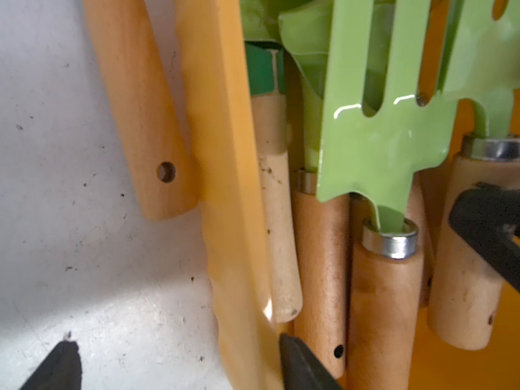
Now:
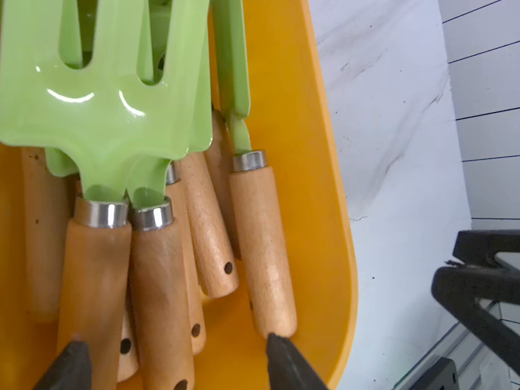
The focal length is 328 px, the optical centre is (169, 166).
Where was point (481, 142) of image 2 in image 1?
out of view
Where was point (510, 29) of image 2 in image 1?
out of view
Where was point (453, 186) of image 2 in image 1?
out of view
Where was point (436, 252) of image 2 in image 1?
out of view
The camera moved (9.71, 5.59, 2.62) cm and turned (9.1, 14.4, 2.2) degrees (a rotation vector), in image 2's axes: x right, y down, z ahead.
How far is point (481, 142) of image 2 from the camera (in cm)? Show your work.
In image 1: out of view, so can't triangulate
Depth by eye ≈ 46.8 cm
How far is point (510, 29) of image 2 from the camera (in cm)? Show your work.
In image 1: out of view, so can't triangulate
Depth by eye ≈ 43.8 cm
